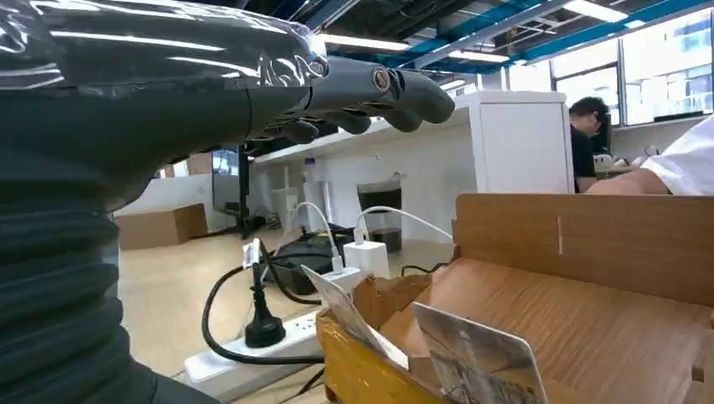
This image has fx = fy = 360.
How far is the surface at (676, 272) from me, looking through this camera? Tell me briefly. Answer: I'd say 8.1 inches.
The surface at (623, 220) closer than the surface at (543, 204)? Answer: Yes.
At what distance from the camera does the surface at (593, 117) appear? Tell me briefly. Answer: Looks like 77.6 inches.
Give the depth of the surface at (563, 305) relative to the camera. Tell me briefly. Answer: The surface at (563, 305) sits about 9.3 inches away.
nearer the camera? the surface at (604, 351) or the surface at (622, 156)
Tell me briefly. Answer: Going with the surface at (604, 351).
